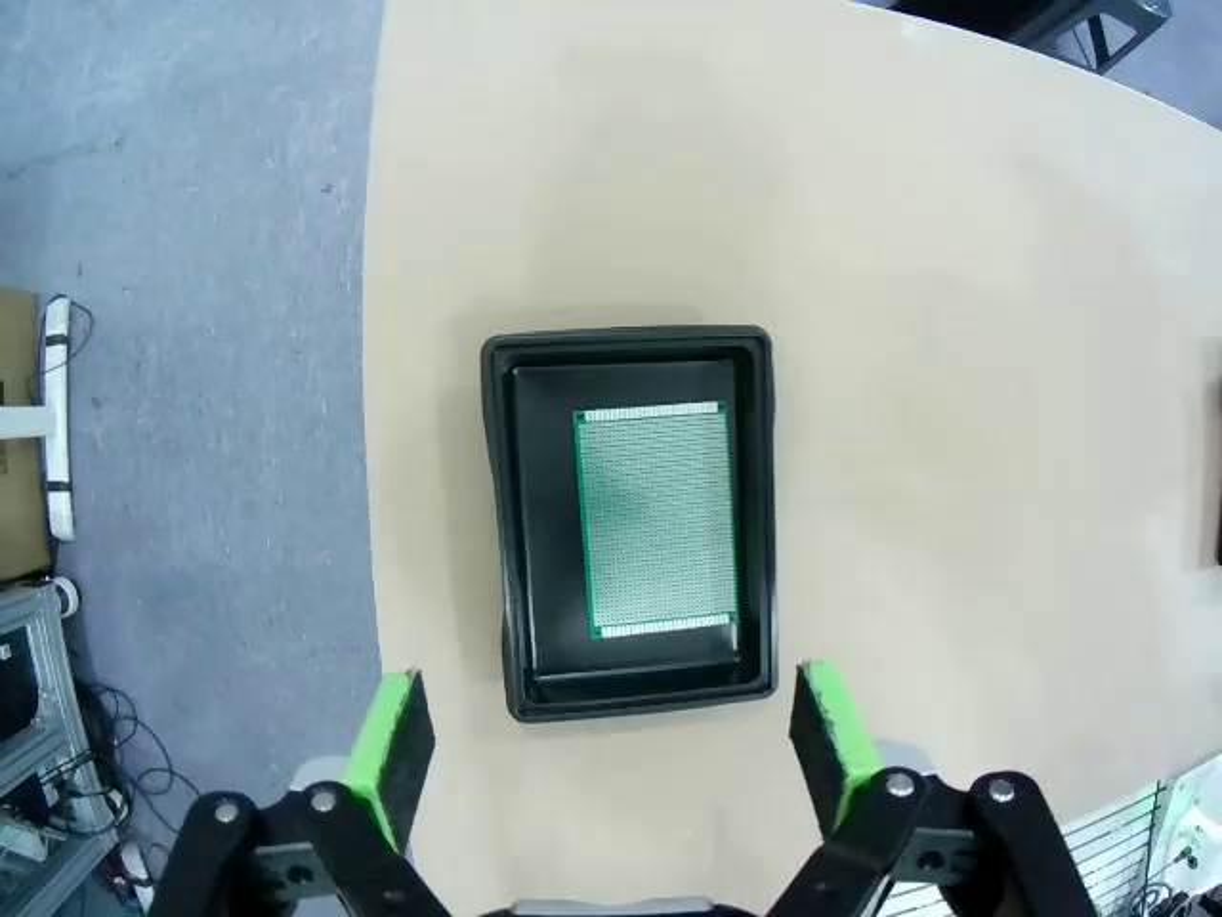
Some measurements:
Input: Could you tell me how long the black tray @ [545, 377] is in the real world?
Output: 7.4 inches
